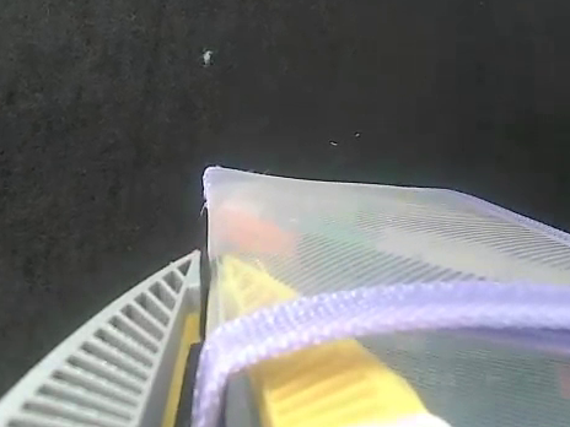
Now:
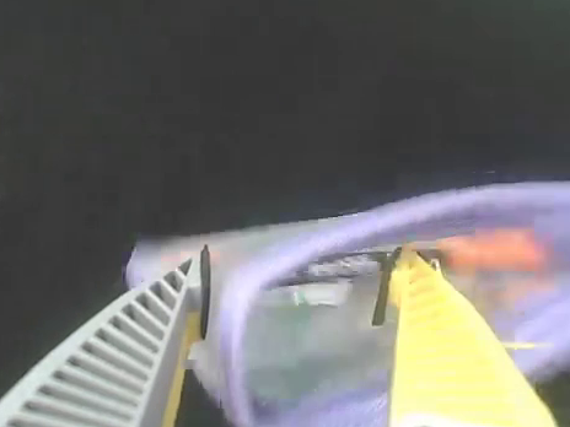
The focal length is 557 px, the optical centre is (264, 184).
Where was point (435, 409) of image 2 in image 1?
on the gripper
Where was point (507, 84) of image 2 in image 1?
out of view
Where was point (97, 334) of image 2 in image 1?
on the gripper
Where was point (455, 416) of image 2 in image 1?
on the gripper
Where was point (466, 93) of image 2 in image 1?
out of view
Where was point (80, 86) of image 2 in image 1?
out of view
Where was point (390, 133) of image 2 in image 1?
out of view
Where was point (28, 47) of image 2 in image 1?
out of view
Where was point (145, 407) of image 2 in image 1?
on the gripper
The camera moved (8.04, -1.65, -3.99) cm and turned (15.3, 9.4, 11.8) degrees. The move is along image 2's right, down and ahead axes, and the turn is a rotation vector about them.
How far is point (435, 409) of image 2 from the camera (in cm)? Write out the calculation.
In image 1: it moves with the camera, so can't triangulate
Depth by eye ~ 8.4 cm
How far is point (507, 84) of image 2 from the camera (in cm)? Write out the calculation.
In image 1: out of view, so can't triangulate
Depth by eye ~ 38.3 cm
